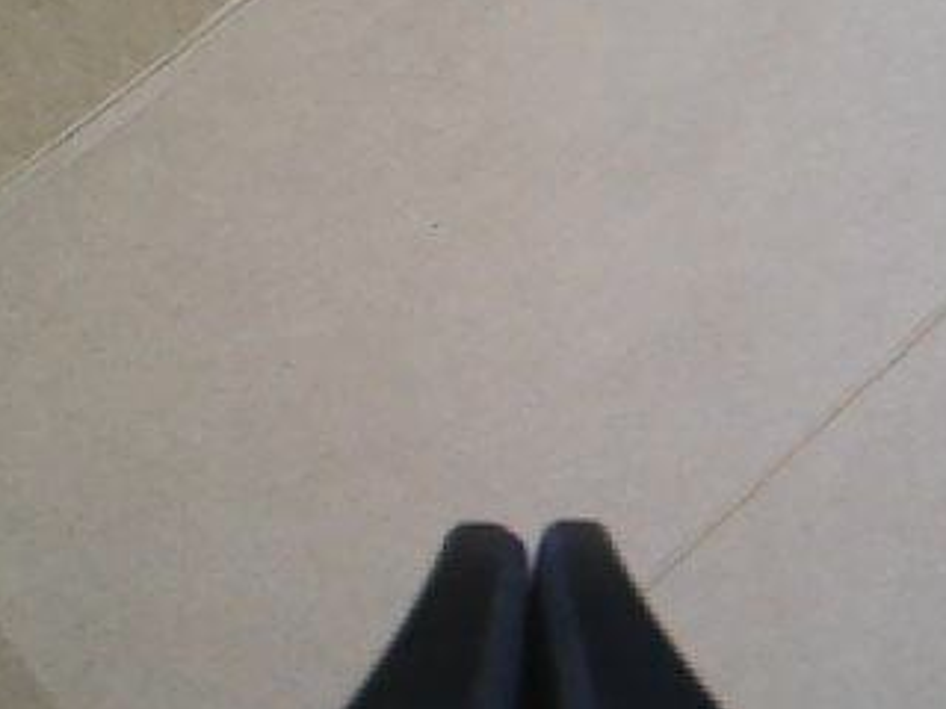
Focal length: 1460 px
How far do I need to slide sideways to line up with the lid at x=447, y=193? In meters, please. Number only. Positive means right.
-0.017

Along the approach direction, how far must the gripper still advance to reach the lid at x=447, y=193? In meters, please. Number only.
0.243

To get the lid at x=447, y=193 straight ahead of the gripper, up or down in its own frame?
down

